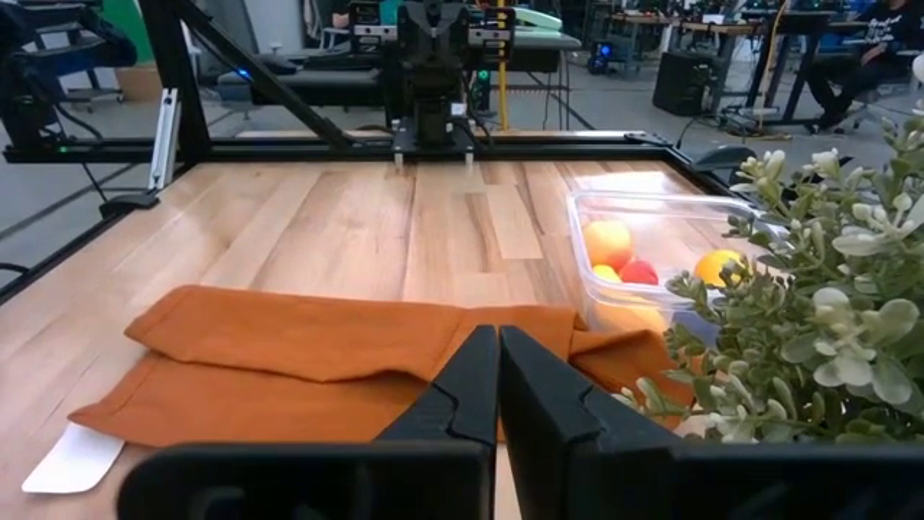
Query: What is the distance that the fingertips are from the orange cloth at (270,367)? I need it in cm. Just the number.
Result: 25.2
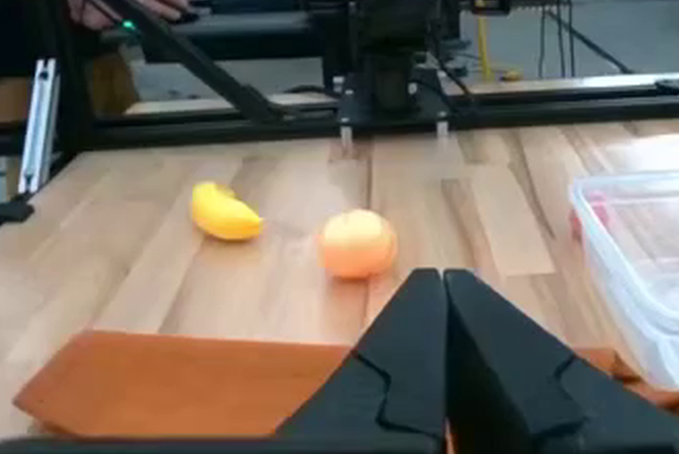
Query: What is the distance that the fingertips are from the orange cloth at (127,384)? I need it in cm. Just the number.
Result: 32.2
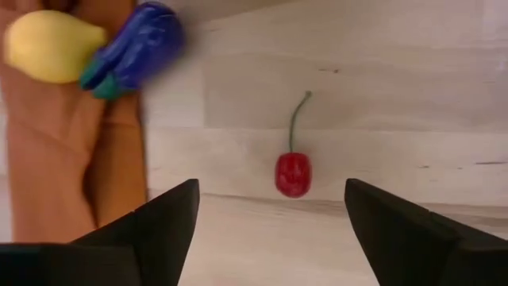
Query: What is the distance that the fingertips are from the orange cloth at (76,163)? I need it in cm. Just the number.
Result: 16.4
